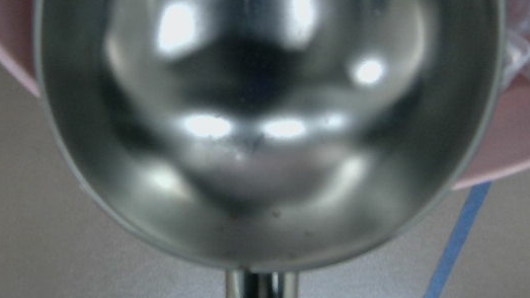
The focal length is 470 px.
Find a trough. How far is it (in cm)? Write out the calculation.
Location: (263, 54)
Endpoints: (46, 95), (496, 95)
Span in the image = 496 − 46 = 450 px
Actual span ≈ 10.0 cm
Distance from the camera = focal length × actual span ÷ span in the image = 470 × 10.0 ÷ 450 = 10.4 cm
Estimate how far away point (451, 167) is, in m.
0.105
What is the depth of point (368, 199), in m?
0.104
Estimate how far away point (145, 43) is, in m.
0.097
